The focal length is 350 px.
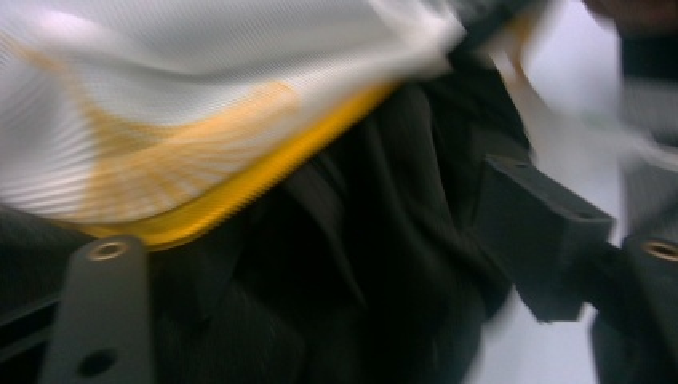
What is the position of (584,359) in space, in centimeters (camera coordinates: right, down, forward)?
(11.6, 7.9, 16.2)

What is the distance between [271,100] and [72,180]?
0.086 m

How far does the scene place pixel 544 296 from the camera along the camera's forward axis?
0.079 metres

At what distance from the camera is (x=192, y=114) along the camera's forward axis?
14.9 centimetres

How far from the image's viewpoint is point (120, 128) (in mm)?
139

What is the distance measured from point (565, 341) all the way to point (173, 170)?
19.8 centimetres

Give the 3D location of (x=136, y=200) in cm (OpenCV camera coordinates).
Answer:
(-8.2, 0.3, 14.0)

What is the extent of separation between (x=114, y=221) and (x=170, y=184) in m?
0.026

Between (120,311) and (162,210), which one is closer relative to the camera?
(120,311)

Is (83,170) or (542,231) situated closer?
(542,231)

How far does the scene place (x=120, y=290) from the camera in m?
0.066

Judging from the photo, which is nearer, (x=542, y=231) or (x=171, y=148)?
(x=542, y=231)

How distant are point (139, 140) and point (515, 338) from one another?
0.197 meters

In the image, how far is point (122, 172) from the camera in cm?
13.9

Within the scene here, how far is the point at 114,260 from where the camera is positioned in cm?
7.4

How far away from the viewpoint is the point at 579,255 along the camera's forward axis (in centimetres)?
7.5

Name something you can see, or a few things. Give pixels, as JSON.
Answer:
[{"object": "garment", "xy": [376, 264]}]

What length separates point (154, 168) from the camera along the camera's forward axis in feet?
0.461
